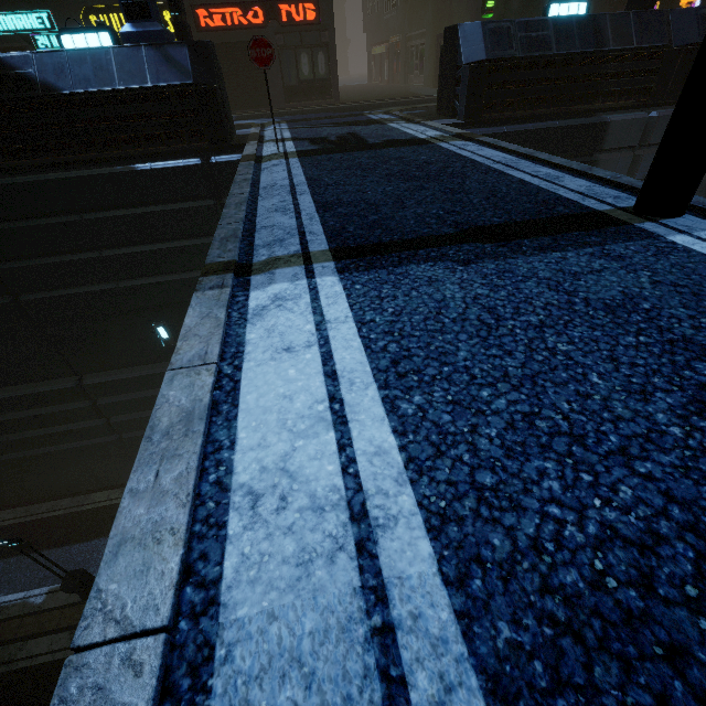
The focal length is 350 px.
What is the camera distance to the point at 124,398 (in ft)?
40.4

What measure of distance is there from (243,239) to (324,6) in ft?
60.1

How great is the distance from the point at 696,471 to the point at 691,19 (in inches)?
573

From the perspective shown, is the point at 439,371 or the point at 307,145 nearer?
the point at 439,371

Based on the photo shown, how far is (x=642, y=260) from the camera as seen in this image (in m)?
2.68

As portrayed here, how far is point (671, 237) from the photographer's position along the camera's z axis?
297 cm

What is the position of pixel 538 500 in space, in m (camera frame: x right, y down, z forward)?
(0.68, 0.54, 1.29)

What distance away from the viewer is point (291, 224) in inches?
151

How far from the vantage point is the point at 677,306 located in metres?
2.19

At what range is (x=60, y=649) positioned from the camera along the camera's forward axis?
10.9 metres

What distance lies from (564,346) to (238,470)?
1796 millimetres

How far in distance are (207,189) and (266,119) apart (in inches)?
251

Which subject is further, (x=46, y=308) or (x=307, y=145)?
(x=46, y=308)

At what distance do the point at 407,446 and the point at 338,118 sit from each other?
43.9 ft

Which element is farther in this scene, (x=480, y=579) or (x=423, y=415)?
(x=423, y=415)

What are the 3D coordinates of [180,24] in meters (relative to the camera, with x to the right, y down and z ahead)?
(-4.89, -9.30, 10.00)

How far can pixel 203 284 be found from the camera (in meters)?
2.79

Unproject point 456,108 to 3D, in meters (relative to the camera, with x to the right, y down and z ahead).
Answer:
(2.90, -6.87, 9.92)

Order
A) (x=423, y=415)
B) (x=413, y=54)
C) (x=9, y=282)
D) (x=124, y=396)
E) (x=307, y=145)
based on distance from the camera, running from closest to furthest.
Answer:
(x=423, y=415)
(x=307, y=145)
(x=9, y=282)
(x=124, y=396)
(x=413, y=54)

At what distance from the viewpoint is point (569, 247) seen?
2939 mm

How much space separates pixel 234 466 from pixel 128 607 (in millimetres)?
555

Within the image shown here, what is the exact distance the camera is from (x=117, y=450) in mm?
13719

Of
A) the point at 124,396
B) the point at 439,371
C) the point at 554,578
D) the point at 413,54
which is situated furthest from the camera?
the point at 413,54
